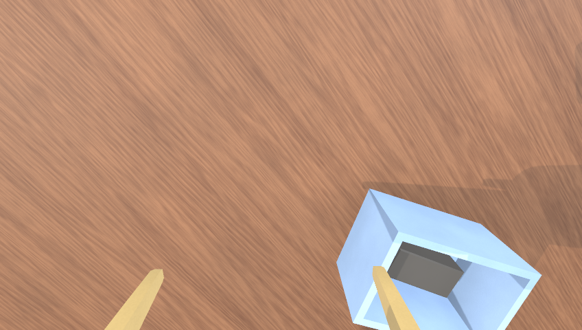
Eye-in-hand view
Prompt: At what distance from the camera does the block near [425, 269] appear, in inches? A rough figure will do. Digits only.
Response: 9

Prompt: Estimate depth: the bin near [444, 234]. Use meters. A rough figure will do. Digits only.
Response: 0.22

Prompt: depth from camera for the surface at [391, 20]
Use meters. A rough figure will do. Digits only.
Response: 0.22

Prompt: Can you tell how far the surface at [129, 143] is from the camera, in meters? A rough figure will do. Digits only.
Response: 0.24

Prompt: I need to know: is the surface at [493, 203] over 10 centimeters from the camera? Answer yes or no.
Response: yes

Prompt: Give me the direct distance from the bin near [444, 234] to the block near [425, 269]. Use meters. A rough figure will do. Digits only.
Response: 0.03

